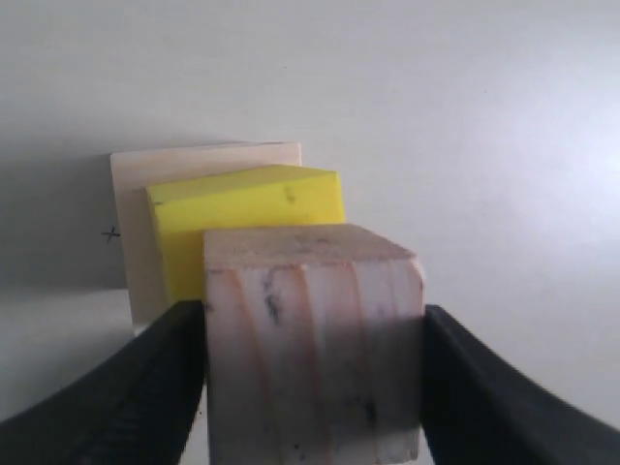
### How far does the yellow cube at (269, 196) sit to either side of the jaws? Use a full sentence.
The arm's lateral step to align the jaws with the yellow cube at (269, 196) is 14 mm left.

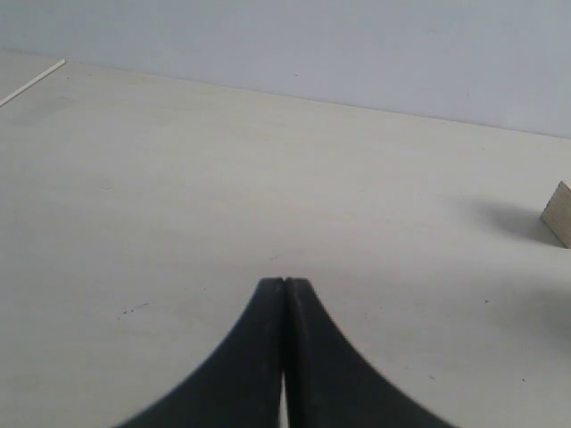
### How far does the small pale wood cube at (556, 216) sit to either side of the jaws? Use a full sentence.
The arm's lateral step to align the jaws with the small pale wood cube at (556, 216) is 282 mm right.

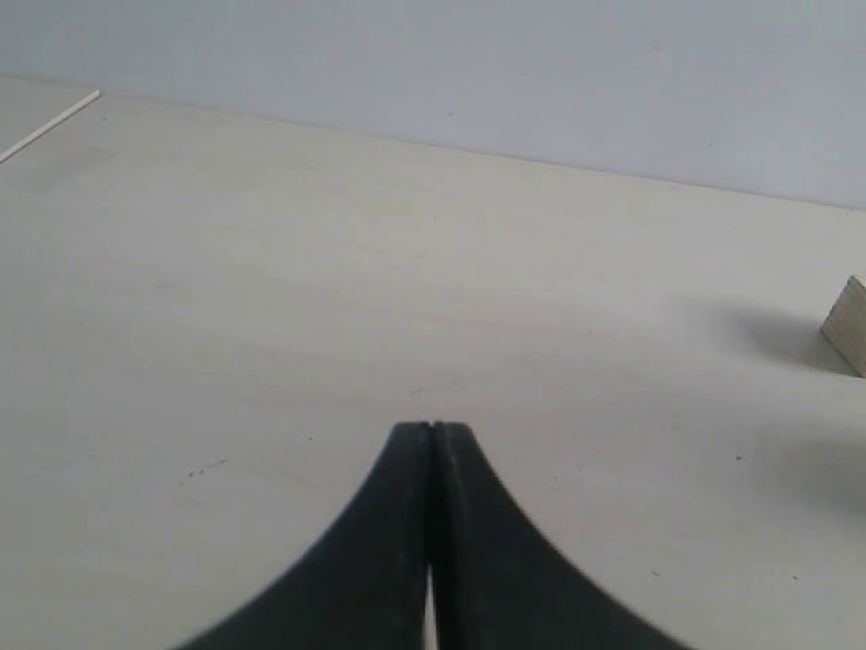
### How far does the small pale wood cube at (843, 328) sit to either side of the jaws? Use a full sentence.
The arm's lateral step to align the jaws with the small pale wood cube at (843, 328) is 283 mm right.

